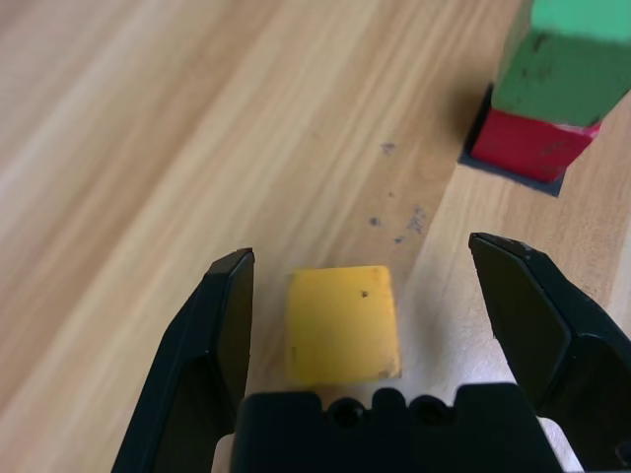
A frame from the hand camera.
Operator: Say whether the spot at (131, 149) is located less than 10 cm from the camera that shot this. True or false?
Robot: False
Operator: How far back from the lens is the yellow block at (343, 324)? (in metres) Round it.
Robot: ~0.13 m
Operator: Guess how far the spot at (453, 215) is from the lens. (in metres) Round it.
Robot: ~0.19 m
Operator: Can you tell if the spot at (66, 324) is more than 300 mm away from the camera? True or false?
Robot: False
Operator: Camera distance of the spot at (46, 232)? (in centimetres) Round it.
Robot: ~20 cm
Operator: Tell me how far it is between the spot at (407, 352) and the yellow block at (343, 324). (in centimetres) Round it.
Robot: ~5 cm
